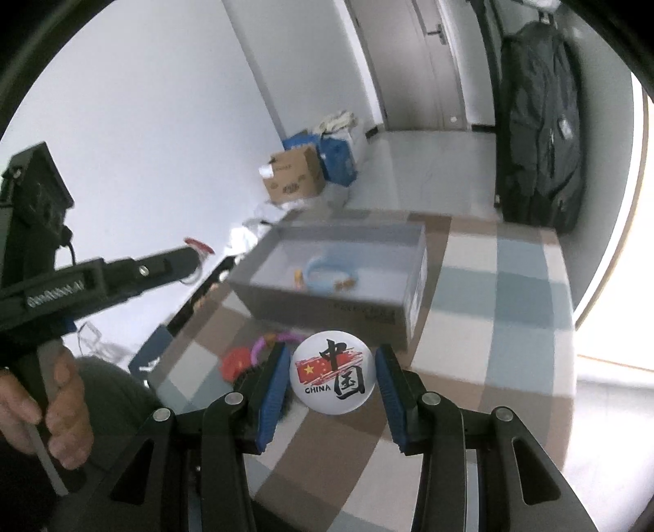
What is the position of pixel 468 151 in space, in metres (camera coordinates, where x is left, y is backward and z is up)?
(-0.983, -1.470, 0.972)

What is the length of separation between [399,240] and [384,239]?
1.7cm

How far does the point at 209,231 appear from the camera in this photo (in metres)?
1.055

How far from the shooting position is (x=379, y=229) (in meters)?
0.247

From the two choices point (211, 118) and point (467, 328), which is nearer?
point (467, 328)

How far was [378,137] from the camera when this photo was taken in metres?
2.127

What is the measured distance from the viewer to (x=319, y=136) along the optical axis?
117.1cm

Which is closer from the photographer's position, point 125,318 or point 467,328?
point 467,328

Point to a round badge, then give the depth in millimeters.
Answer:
[332, 371], 116 millimeters

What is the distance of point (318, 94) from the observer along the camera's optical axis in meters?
1.432

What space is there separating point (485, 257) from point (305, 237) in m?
0.213

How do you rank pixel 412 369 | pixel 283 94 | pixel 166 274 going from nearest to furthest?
pixel 166 274
pixel 412 369
pixel 283 94

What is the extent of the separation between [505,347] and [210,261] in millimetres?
1185

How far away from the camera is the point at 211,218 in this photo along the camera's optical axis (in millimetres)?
1043

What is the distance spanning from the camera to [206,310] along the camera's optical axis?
1.064ft

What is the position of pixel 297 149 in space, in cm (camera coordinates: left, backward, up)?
(18.4, -115.0, 68.9)

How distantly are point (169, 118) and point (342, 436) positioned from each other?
1.203m

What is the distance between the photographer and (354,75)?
5.649 ft
